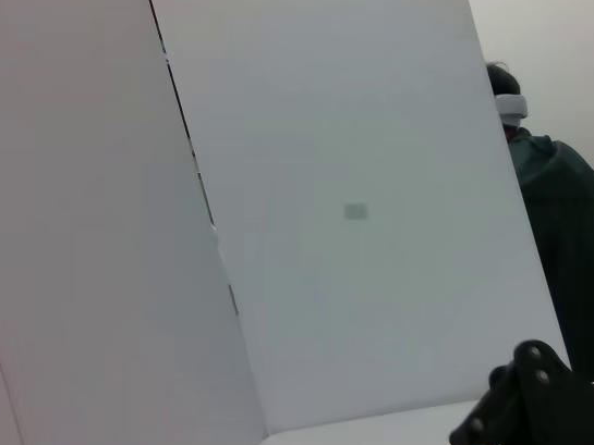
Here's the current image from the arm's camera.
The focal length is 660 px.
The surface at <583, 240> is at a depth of 163.5 cm.
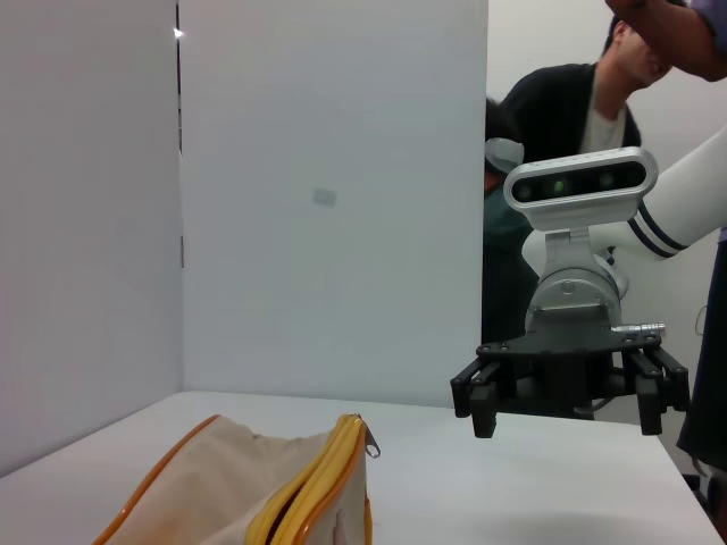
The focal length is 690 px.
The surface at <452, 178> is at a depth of 83.9 cm.
